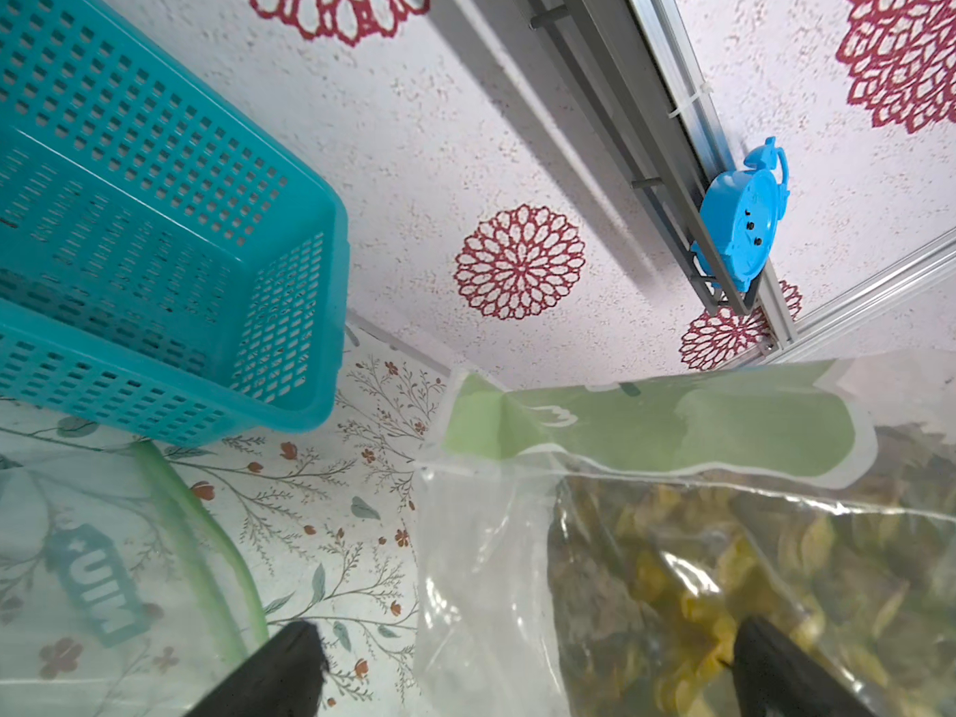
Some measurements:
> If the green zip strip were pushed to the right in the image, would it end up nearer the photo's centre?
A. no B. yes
B.
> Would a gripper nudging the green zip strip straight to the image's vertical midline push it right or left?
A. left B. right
B.
